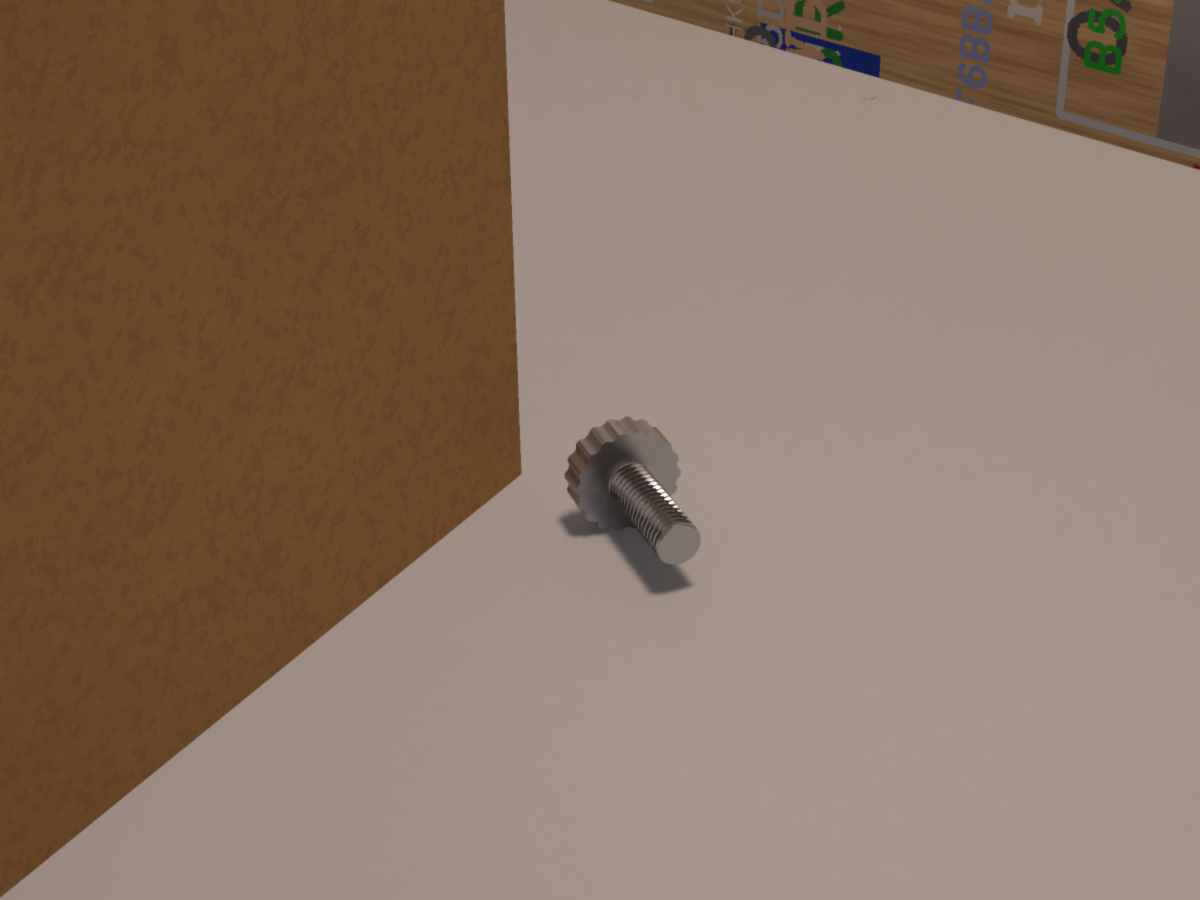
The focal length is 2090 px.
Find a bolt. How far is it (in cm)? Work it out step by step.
Location: (632, 486)
Edges: (618, 530), (667, 440)
Span in pixels = sqrt((667 - 618)^2 + (530 - 440)^2) = 102 px
True span: about 2.3 cm
Distance from the camera = focal length * true span / span in pixels = 2090 * 2.3 / 102 = 47.1 cm
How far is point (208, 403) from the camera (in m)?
0.367
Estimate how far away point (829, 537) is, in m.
0.446
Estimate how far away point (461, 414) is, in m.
0.441
